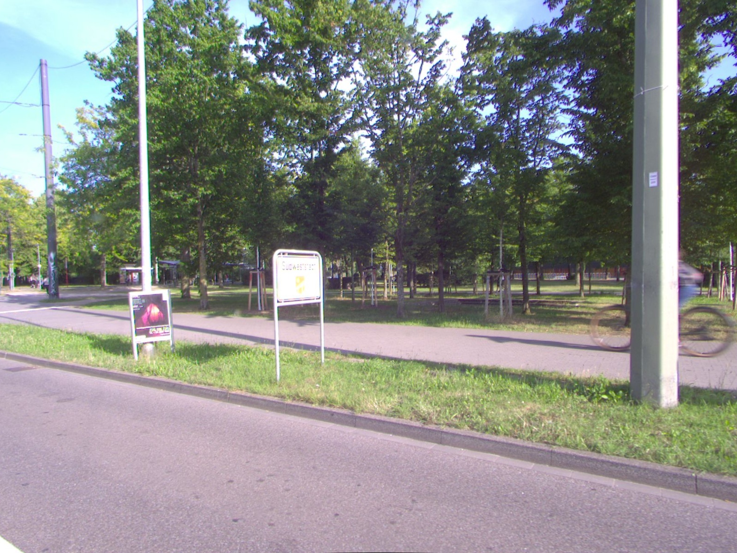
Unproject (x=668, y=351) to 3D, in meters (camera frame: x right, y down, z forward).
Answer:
(3.05, 0.74, 4.52)

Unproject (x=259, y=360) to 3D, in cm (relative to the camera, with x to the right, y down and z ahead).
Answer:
(-179, 132, 743)

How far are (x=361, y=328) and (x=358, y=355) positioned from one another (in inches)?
128

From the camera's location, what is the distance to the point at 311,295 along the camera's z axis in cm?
669

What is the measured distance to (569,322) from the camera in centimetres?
1134

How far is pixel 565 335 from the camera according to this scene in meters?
9.07

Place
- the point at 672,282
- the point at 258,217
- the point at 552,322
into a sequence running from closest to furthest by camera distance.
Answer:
the point at 672,282 < the point at 552,322 < the point at 258,217

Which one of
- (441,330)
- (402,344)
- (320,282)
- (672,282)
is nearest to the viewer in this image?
(672,282)

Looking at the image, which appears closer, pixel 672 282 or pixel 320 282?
pixel 672 282

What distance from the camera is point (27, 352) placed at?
30.9 ft

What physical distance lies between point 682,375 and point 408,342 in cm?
483

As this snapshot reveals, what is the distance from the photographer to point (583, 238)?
985 cm

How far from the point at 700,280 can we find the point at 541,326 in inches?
166

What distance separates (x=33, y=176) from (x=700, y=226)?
32.6 metres

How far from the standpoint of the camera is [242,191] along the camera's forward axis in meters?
18.2

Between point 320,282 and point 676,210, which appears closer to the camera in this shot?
point 676,210

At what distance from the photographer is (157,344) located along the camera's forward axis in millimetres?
8676

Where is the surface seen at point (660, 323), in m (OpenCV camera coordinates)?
(2.97, 0.46, 4.54)

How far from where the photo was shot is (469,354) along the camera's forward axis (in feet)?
24.7

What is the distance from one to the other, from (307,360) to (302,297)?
4.38 ft

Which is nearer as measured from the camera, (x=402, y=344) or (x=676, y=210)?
(x=676, y=210)

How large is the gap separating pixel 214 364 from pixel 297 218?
7245 mm

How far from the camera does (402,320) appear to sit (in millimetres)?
12330
